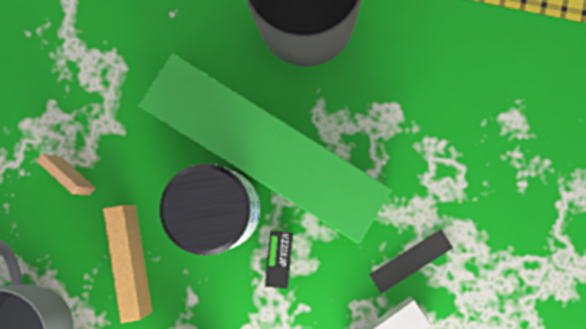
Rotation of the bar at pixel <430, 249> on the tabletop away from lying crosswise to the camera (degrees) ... 32°
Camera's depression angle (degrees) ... 86°
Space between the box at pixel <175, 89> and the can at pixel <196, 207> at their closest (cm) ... 0.4 centimeters
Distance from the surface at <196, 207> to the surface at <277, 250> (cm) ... 11.6 centimeters
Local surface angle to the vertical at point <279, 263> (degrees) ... 90°
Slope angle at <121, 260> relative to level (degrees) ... 0°
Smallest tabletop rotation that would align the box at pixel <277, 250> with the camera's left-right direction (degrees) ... 84°
